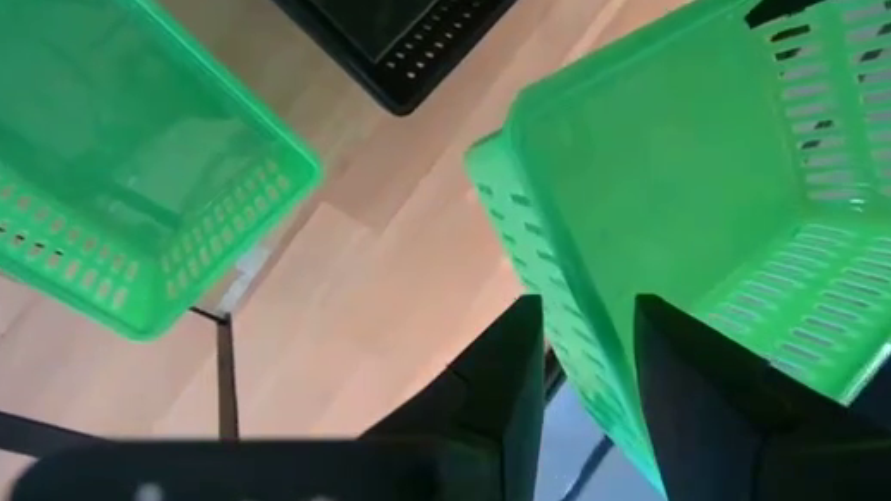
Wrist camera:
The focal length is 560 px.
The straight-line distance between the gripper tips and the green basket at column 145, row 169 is 270 mm.
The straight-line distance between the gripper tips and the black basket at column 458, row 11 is 218 mm.
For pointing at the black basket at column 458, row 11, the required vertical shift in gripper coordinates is up.
